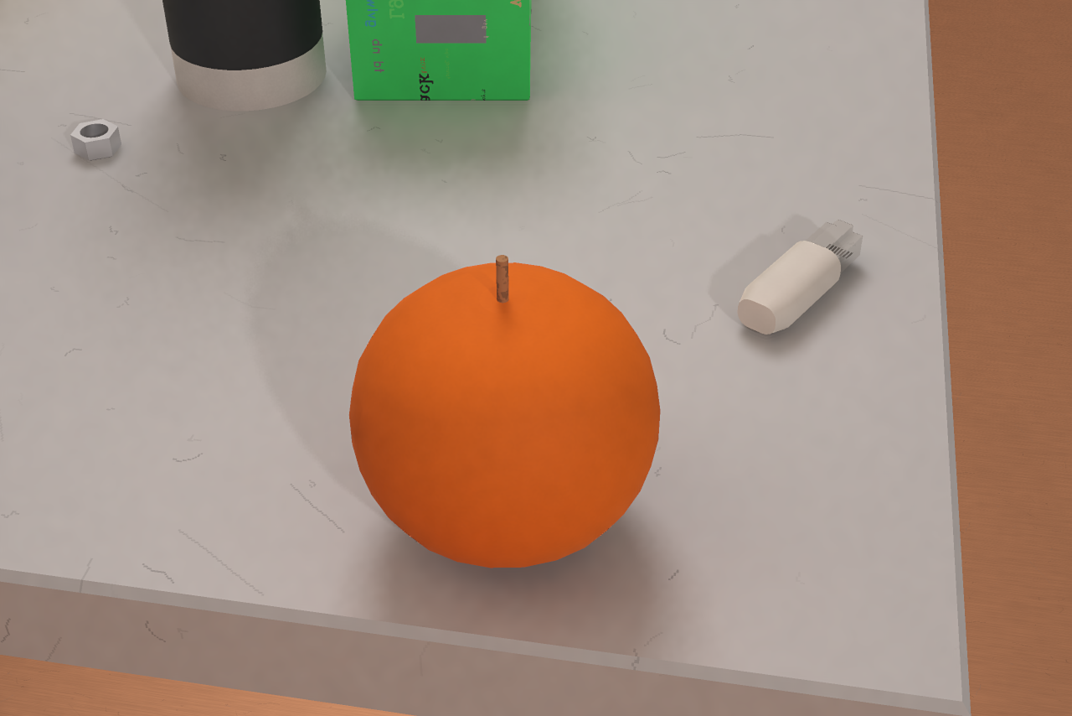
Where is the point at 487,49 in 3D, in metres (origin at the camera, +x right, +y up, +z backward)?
(-0.016, 0.101, -0.484)

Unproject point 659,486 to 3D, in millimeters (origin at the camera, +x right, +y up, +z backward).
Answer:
(29, -30, -351)

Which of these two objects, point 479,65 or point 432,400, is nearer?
point 432,400

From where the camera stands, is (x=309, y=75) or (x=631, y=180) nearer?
(x=631, y=180)

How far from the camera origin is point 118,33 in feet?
1.76

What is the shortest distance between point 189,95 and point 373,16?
70 millimetres

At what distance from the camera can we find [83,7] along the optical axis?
553mm

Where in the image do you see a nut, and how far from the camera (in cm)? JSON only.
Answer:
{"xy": [95, 139], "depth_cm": 46.4}

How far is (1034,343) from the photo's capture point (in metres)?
1.66

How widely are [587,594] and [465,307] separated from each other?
0.07 m

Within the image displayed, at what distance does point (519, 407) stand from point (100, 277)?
0.18 metres

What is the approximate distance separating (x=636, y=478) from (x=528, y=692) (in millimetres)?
53

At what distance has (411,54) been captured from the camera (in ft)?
1.59

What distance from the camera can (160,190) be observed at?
0.45 m

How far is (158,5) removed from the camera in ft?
1.82

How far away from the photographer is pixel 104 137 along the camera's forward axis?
46.5 centimetres

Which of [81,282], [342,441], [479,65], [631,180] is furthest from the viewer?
[479,65]

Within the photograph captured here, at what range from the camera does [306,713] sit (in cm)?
126.0
